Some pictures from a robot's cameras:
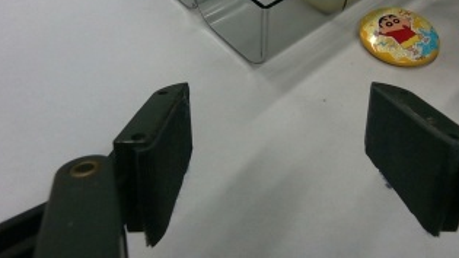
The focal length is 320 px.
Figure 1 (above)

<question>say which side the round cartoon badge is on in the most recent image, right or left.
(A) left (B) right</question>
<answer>(B)</answer>
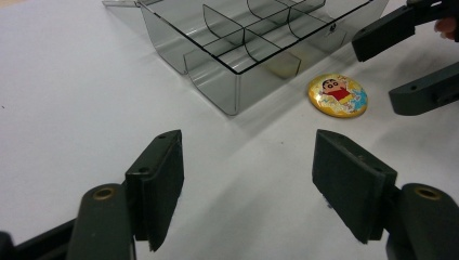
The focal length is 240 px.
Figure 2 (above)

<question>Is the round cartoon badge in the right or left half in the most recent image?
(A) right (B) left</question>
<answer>(A)</answer>
